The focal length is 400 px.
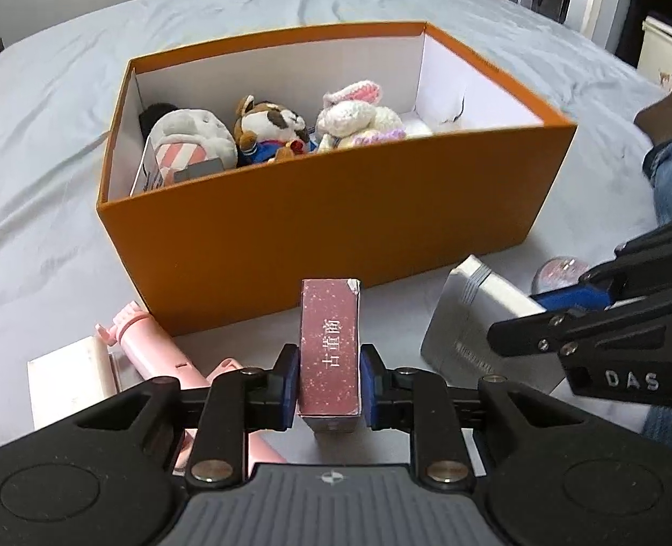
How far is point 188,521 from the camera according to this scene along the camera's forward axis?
0.05m

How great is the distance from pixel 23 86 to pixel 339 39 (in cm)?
63.6

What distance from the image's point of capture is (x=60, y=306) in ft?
0.84

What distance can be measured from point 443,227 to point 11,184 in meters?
0.46

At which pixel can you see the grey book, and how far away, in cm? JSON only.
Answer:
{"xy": [468, 323], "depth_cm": 20.3}

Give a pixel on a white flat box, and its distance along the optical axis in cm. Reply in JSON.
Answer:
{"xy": [66, 377], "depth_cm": 20.0}

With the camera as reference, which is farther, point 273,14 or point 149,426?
point 273,14

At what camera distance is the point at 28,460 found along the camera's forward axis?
51mm

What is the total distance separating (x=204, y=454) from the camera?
66 millimetres

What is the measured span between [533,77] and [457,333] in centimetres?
56.9

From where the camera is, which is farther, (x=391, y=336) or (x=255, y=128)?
(x=255, y=128)

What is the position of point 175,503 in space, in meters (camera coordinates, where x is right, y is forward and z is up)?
(-0.025, 0.052, -0.037)

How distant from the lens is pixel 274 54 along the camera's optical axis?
328 mm

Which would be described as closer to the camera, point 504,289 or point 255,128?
point 504,289

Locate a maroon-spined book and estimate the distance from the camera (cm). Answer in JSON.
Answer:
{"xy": [332, 330], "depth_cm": 15.0}

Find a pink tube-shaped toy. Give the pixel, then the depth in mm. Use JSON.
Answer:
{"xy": [152, 345], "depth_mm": 211}

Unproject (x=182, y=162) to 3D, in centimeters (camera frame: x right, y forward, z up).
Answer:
(-10.8, 26.1, 7.7)

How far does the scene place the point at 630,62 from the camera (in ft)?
4.95

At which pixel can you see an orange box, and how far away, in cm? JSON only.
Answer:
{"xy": [329, 233], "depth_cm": 22.6}

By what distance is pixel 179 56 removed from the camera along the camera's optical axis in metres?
0.30

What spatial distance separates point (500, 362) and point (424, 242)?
0.329ft

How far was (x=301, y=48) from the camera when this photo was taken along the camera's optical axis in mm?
332
